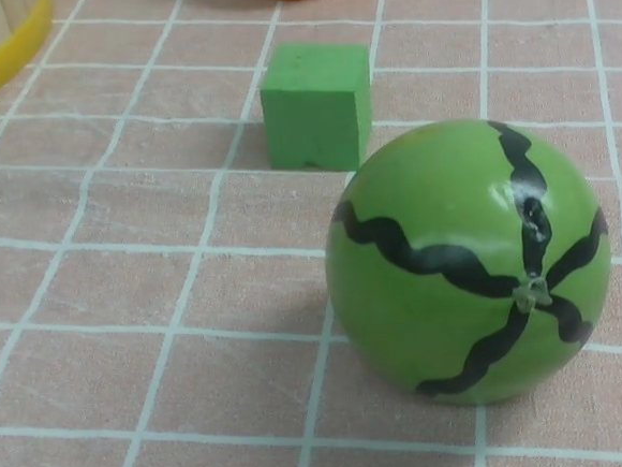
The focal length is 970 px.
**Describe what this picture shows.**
A green toy watermelon with black stripes and a green cube sit on a pinkish-beige surface with a white grid pattern, with part of a yellow-rimmed object at the top left.

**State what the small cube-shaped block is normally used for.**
stacking and building in play

**Estimate the true distance between the toy watermelon at 468,258 and the spot at pixel 458,219. I need it in mm.**
9 millimeters

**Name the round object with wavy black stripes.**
a toy watermelon

